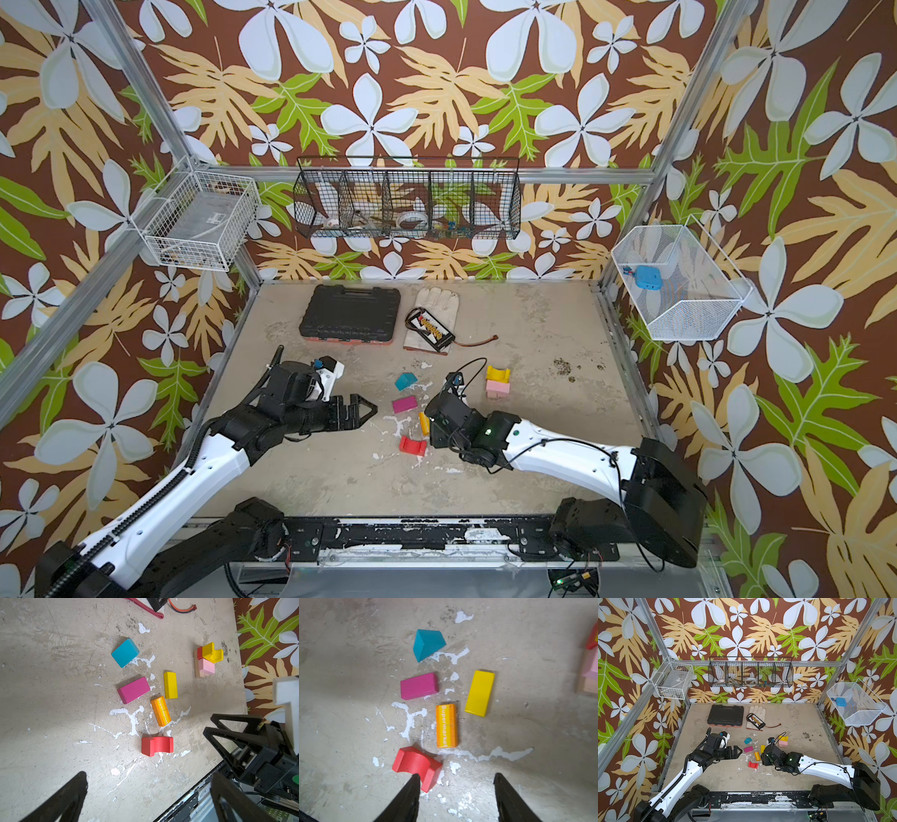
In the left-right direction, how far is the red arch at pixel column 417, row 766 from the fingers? 54mm to the left.
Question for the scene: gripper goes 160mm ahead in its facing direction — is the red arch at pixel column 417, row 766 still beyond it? No
